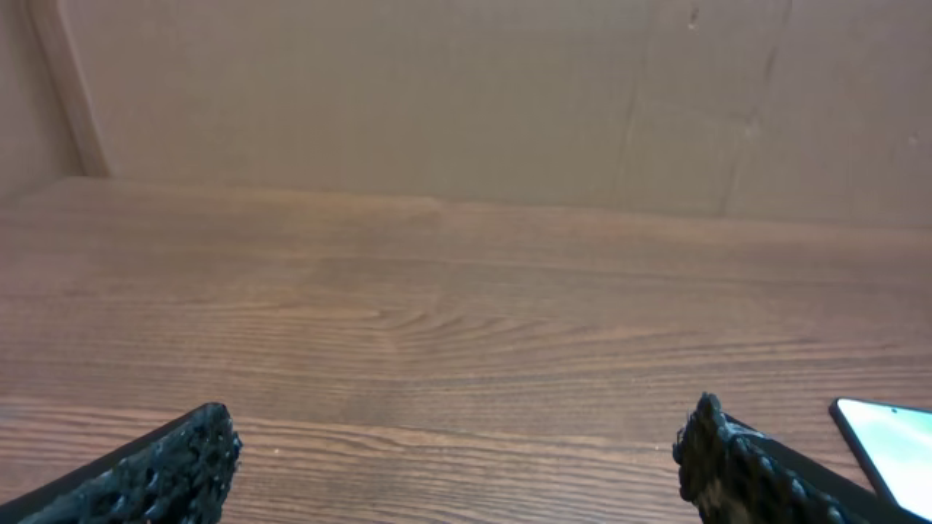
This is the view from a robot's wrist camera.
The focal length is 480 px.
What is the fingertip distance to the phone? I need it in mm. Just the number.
352
